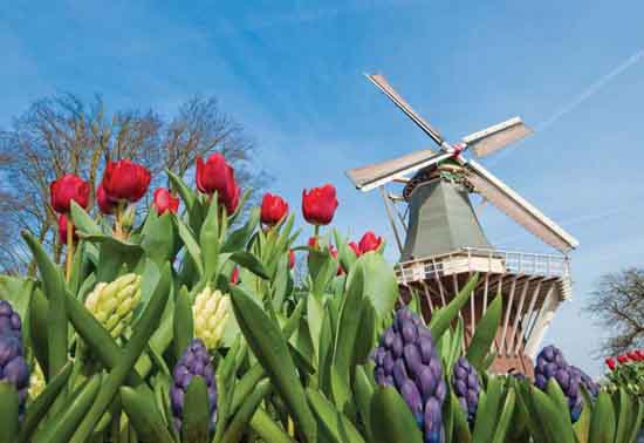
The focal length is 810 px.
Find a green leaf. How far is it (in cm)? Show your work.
Location: (54, 306)
Endpoints: (28, 232), (61, 368)
Apparent size = sqrt((61 - 28)^2 + (368 - 232)^2) = 140 px
True size ≈ 17.3 cm
Distance = focal length * true size / apparent size = 810 * 17.3 / 140 = 100.1 cm
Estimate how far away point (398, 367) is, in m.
0.98
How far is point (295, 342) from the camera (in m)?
1.06
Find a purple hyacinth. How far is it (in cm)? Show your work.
Location: (185, 375)
Endpoints: (179, 430), (197, 339)
Apparent size = sqrt((197 - 179)^2 + (430 - 339)^2) = 93 px
True size ≈ 11.4 cm
Distance = focal length * true size / apparent size = 810 * 11.4 / 93 = 99.3 cm
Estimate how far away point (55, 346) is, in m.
1.01
